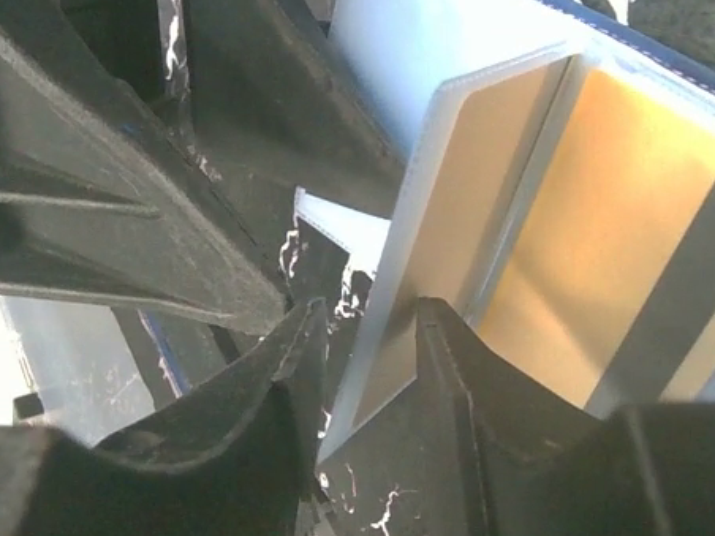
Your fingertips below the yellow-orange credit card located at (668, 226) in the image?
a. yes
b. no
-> a. yes
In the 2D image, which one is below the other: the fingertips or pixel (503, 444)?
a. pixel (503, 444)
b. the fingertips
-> a. pixel (503, 444)
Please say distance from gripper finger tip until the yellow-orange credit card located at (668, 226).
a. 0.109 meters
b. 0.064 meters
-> b. 0.064 meters
